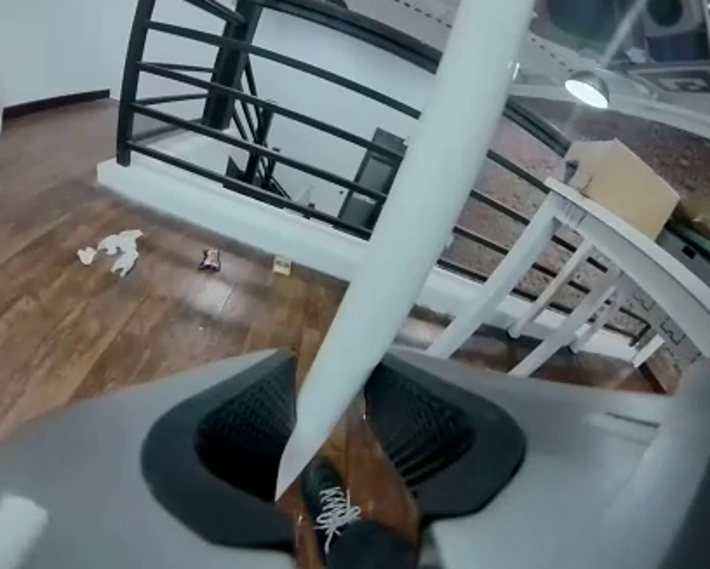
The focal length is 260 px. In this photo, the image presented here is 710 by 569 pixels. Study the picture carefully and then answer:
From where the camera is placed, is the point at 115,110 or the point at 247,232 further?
the point at 115,110

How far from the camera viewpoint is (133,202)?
2.939 feet

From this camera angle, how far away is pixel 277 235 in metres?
1.087

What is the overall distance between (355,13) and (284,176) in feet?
18.952

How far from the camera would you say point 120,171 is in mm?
857

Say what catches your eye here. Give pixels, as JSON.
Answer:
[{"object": "shoe", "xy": [352, 524]}, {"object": "broom handle", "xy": [439, 152]}]

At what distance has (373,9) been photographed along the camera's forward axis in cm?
355.5

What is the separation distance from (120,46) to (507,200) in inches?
243.52

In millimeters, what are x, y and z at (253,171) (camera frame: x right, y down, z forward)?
(-1469, -1600, 3344)

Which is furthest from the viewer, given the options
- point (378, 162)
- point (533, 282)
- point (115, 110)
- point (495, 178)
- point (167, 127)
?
point (378, 162)

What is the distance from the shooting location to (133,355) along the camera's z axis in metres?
0.561

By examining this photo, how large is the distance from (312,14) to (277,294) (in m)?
1.015

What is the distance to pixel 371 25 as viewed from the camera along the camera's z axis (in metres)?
0.592

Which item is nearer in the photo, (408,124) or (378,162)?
(408,124)

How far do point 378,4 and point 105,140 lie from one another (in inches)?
230.00

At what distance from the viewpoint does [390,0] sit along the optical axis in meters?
3.441

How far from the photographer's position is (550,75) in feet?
10.477

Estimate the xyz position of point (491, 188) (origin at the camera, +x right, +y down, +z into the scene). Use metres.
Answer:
(2.962, -1.907, 5.064)
